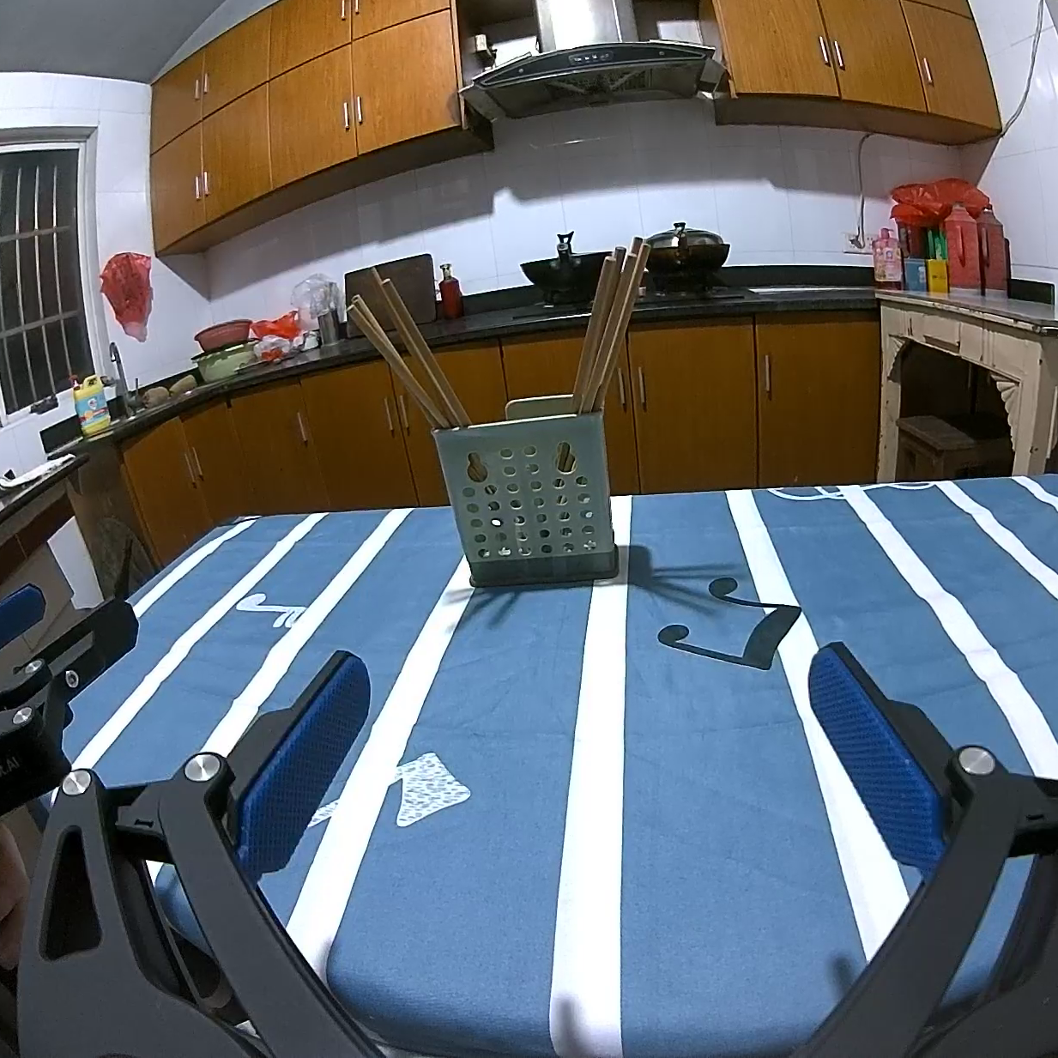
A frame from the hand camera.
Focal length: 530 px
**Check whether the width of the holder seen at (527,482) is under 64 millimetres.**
No

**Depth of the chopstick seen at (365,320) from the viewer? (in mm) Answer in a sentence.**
From the look of it, the chopstick seen at (365,320) is 322 millimetres from the camera.

